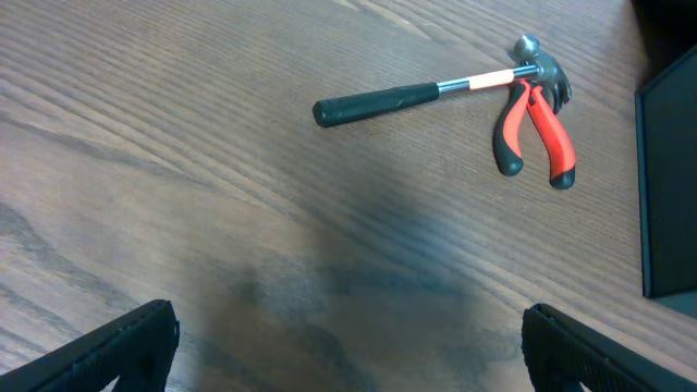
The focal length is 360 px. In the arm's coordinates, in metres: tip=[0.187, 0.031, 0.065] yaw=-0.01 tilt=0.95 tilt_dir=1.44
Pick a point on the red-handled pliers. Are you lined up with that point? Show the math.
Red-handled pliers: pixel (526, 97)
Where the gripper would land if it went straight down: (319, 346)
Error right in the image ≈ 0.133 m
Error up in the image ≈ 0.161 m
Image right, in the arm's axes = (cos(yaw), sin(yaw)) = (cos(-0.01), sin(-0.01)) = (1.000, -0.010)
Image up, in the arm's axes = (-sin(yaw), cos(yaw)) = (0.010, 1.000)
Move = error right × image right + error up × image up = 0.133 × (1.000, -0.010) + 0.161 × (0.010, 1.000) = (0.135, 0.160) m
New position = tip + move = (0.187, 0.031) + (0.135, 0.160) = (0.322, 0.191) m
Distance to move = √(0.135² + 0.160²) = 0.209 m
Lined up (within 0.02 m)? 0.209 ≥ 0.02, so no
